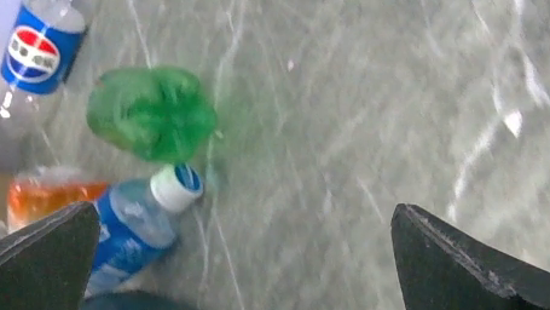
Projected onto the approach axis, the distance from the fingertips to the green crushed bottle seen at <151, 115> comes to 133 mm.
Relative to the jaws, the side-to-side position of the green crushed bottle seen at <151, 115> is 62 mm to the left.
